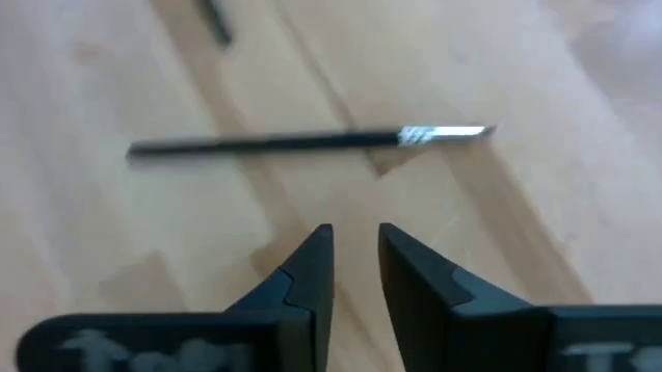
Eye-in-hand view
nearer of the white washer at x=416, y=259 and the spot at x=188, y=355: No white washer visible
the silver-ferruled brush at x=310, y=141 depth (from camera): 13.0cm
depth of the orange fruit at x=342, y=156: Not in frame
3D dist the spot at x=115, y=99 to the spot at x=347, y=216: 10.6cm
